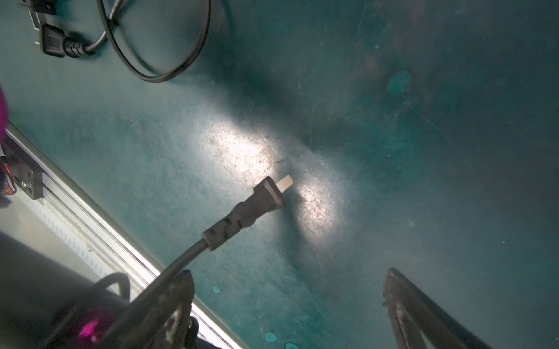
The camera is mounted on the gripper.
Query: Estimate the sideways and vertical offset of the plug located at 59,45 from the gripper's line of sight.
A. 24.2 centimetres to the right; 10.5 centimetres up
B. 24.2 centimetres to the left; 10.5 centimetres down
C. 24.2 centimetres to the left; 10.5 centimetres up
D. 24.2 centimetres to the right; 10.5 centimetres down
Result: C.
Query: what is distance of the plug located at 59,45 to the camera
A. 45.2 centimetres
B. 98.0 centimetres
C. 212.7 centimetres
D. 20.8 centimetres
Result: D.
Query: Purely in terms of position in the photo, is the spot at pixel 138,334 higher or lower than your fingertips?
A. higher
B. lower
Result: B.
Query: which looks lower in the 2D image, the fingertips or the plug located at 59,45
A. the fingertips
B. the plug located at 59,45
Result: A.
